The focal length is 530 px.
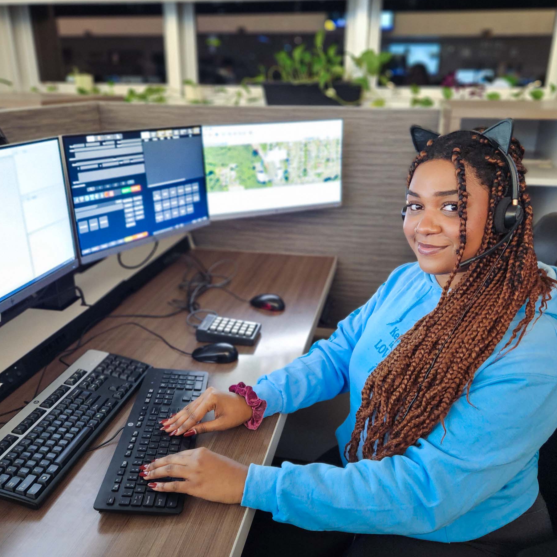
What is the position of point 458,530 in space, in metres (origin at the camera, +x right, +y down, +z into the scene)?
(0.30, 0.42, 0.87)

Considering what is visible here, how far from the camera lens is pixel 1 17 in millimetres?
3925

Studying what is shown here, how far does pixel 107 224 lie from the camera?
4.51ft

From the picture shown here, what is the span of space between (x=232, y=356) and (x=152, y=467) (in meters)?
0.40

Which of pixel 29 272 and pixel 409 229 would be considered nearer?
pixel 409 229

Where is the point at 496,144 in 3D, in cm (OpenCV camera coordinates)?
(35, -21, 84)

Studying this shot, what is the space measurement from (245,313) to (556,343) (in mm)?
823

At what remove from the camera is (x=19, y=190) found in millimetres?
1080

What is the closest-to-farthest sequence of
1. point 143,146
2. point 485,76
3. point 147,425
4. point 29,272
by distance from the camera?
1. point 147,425
2. point 29,272
3. point 143,146
4. point 485,76

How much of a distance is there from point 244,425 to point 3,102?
1643 mm

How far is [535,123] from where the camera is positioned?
2.05 metres

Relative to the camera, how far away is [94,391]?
1.01 m

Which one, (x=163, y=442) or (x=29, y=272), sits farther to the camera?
(x=29, y=272)

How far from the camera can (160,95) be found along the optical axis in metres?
3.40

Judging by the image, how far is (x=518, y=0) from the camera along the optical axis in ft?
10.6

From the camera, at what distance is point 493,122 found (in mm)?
1778

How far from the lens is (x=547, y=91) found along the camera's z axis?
3.12 meters

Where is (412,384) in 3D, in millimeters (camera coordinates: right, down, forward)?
(224, 178, 878)

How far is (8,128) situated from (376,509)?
129cm

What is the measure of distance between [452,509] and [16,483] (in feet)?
2.12

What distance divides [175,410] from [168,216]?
0.73 meters

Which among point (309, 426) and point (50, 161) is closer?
point (50, 161)

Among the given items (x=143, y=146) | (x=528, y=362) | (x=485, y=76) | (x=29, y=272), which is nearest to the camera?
(x=528, y=362)
